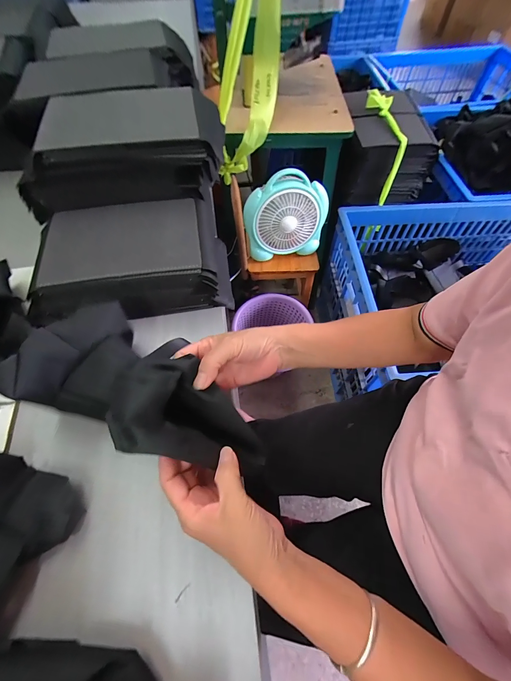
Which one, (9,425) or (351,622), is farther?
(9,425)

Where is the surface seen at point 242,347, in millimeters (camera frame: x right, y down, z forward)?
(-15, 8, 328)

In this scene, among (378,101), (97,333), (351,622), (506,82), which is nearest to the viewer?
(351,622)

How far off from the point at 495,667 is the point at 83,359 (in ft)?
1.610

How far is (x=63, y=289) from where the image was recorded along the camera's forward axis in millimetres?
399

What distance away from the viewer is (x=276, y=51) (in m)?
0.656

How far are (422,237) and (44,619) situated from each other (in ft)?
4.203

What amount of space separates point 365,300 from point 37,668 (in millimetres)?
850

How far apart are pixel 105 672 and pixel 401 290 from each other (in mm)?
1047

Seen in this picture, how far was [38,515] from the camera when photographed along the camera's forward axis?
1.033 feet

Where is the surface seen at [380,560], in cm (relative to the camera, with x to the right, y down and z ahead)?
(17.5, 30.7, 41.1)

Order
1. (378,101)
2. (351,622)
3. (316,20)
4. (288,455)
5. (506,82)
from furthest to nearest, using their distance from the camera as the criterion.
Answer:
1. (506,82)
2. (378,101)
3. (316,20)
4. (288,455)
5. (351,622)

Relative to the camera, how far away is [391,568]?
0.403 meters

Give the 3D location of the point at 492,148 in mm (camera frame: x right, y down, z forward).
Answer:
(815, -658, 1010)

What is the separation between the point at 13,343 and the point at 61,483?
20.9cm

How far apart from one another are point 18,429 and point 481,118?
163.5cm

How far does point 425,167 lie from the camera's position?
37.33 inches

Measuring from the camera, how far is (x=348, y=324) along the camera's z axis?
38.7 cm

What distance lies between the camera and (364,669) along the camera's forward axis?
0.239m

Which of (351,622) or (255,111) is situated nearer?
(351,622)

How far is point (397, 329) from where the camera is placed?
376 mm

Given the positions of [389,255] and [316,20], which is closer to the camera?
[316,20]

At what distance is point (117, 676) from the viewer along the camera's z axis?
0.809 ft
